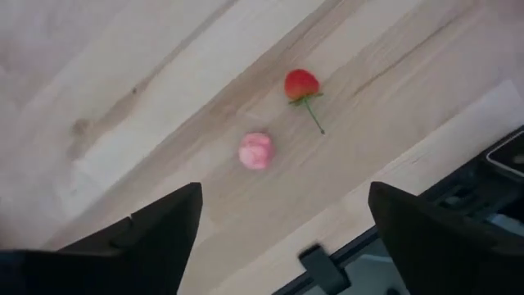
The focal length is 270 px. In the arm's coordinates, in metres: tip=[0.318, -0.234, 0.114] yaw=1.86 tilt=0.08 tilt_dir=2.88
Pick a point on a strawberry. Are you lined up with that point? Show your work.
Strawberry: at (302, 84)
Where the gripper would land: (271, 136)
Offset right in the picture ≈ 0.023 m
Offset up in the picture ≈ 0.041 m
Picture right, in the arm's axes = (cos(yaw), sin(yaw)) = (cos(1.86), sin(1.86)) = (-0.285, 0.958)
Picture up, in the arm's axes = (-sin(yaw), cos(yaw)) = (-0.958, -0.285)
Move = offset right × picture right + offset up × picture up = 0.023 × (-0.285, 0.958) + 0.041 × (-0.958, -0.285) = (-0.046, 0.010) m
Goal = tip + move = (0.318, -0.234) + (-0.046, 0.010) = (0.272, -0.224) m
Length of the move = √((-0.046)² + 0.010²) = 0.047 m
Lined up (within 0.02 m)? 0.047 ≥ 0.02, so no
